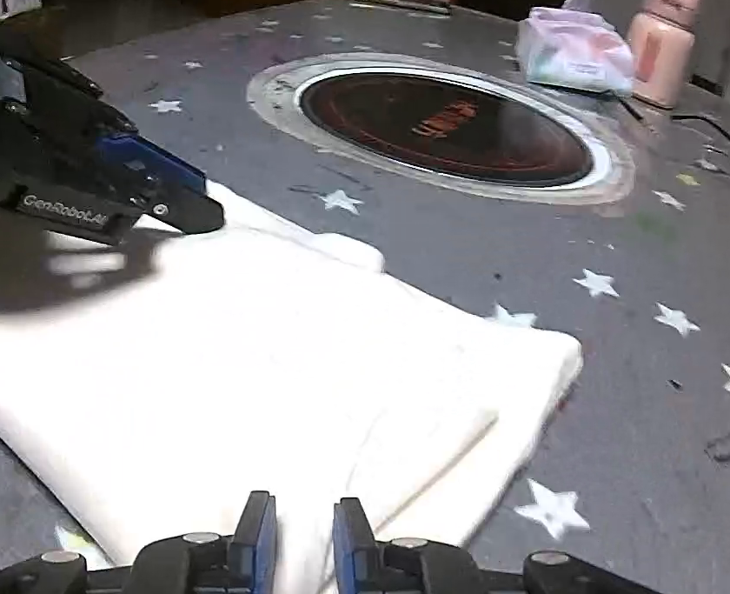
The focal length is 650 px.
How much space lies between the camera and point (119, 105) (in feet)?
1.447

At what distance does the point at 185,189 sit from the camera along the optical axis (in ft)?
0.859

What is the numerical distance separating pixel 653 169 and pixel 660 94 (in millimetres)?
249

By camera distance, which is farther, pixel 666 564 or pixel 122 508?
pixel 666 564

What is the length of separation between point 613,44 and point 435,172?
375 mm

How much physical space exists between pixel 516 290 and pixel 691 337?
0.098m

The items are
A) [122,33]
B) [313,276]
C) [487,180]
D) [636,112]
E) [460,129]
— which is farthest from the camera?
[122,33]

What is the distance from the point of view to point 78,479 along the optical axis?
0.163m

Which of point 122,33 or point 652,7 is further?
point 122,33

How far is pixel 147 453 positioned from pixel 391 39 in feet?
2.185

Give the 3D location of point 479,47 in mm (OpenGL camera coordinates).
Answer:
(149, 317, -770)

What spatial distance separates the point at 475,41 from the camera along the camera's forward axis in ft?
2.627

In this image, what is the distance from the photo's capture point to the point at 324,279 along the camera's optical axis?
254 millimetres

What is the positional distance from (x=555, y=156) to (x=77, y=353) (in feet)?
1.295

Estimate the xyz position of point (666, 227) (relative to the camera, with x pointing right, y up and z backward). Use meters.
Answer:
(0.208, 0.051, -0.410)

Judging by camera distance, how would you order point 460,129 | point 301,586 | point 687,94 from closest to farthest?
point 301,586, point 460,129, point 687,94

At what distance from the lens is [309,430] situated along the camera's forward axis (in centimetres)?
17.6

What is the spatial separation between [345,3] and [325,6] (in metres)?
0.058

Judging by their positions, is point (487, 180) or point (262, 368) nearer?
point (262, 368)

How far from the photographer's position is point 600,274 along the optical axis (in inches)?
13.30

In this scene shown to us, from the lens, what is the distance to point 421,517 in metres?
0.163

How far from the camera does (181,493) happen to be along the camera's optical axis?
15.3cm

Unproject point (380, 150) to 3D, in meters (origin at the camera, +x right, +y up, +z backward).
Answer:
(0.011, 0.100, -0.434)
